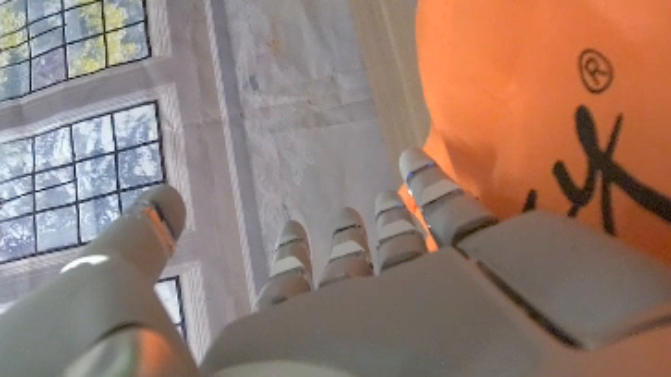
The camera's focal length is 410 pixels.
Does the camera see point (x=609, y=28) at a greater distance than point (x=207, y=36)? Write 1 for yes and 0 for no. Answer: 0
Camera-to-point (x=318, y=19) range? (Unit: inches) Roughly is fine. Just the number. Answer: 23
From where this photo was taken, how far away is point (x=244, y=85)? (Unit: inches) Roughly is fine. Just the number. Answer: 22
Along the viewing direction, how far away is point (x=311, y=152)? (Unit: inches) Roughly is fine. Just the number. Answer: 21
Range to point (x=161, y=132)? (Unit: inches) Roughly is fine. Just the number. Answer: 21
